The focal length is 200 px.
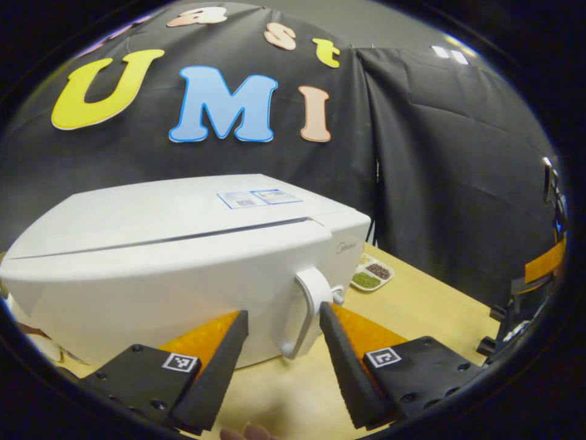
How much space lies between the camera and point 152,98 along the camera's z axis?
34.4 centimetres

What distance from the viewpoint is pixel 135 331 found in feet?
0.29

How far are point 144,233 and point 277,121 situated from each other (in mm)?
692

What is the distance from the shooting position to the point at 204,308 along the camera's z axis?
11.9 centimetres

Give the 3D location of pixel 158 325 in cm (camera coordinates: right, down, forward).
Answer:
(-10.0, 9.1, 10.0)

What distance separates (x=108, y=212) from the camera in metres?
0.14

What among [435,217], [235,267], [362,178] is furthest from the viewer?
[362,178]

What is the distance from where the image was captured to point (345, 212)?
217 mm

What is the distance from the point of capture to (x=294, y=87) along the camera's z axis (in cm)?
63.1

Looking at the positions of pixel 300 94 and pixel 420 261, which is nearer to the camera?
pixel 300 94

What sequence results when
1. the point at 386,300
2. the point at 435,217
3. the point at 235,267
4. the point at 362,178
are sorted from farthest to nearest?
the point at 362,178, the point at 435,217, the point at 386,300, the point at 235,267

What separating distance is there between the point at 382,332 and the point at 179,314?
13.9 centimetres

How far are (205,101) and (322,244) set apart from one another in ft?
2.04

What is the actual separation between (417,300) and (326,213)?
1.399 ft

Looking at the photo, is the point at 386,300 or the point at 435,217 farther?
the point at 435,217

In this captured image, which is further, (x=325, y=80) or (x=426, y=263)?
(x=426, y=263)

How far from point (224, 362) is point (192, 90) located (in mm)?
700

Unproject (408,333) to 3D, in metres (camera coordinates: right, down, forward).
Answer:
(0.253, 0.267, 0.293)

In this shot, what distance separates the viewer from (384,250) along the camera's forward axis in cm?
97.8

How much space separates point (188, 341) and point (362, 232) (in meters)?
0.20

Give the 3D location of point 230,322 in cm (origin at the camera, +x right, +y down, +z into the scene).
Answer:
(-4.3, 8.3, 11.7)

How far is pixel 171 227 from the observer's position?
0.13 m

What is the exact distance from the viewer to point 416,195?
2.650 ft
